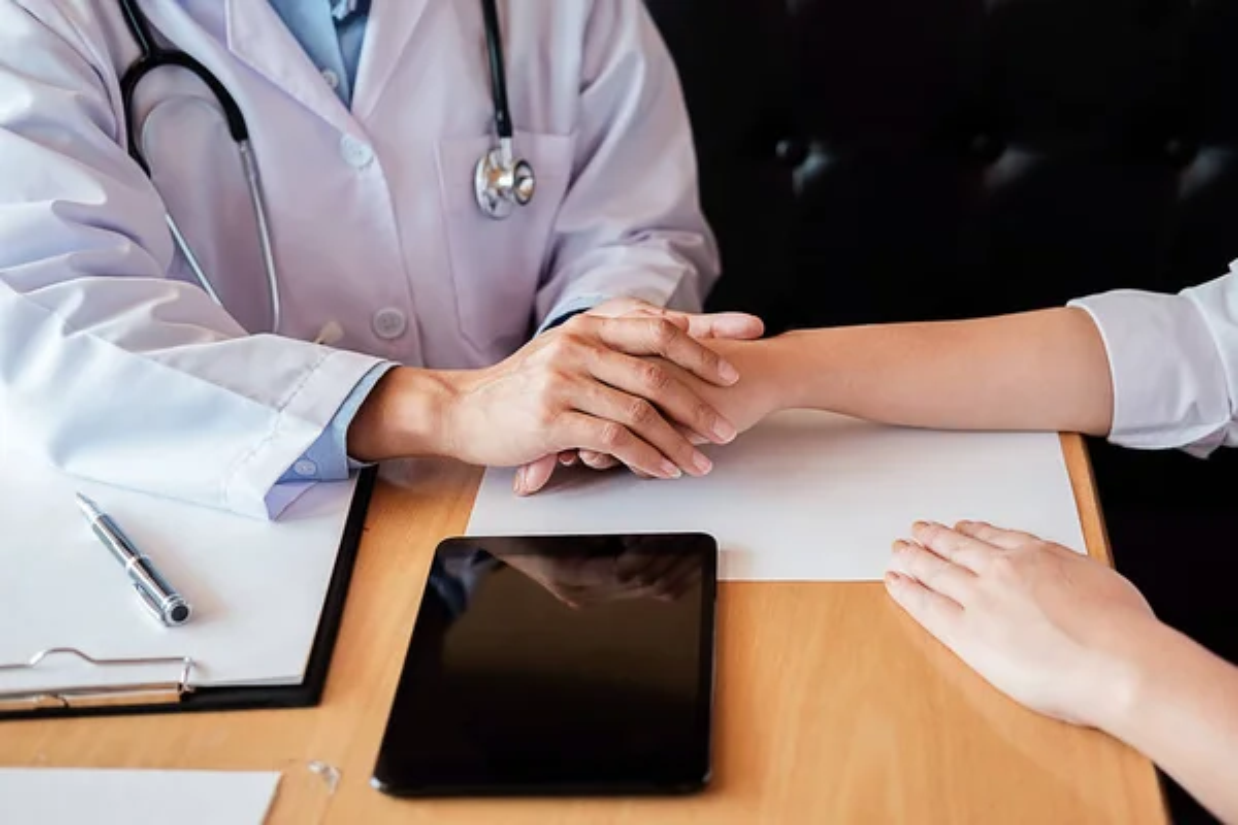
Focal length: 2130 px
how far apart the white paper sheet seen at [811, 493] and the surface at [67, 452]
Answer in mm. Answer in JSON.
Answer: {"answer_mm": 384}
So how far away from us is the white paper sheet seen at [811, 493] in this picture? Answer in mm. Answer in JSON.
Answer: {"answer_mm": 1062}
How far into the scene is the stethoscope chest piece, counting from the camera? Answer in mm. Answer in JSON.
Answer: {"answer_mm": 1261}
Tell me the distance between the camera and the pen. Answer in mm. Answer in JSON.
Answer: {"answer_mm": 1029}
